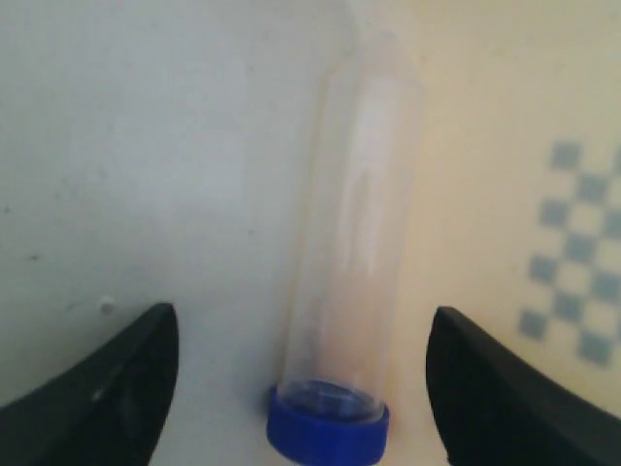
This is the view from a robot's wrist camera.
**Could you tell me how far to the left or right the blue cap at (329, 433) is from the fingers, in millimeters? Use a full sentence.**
The left-right offset of the blue cap at (329, 433) with respect to the end effector is 5 mm to the right.

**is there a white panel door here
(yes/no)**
no

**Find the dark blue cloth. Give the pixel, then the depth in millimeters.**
I can't see the dark blue cloth here.

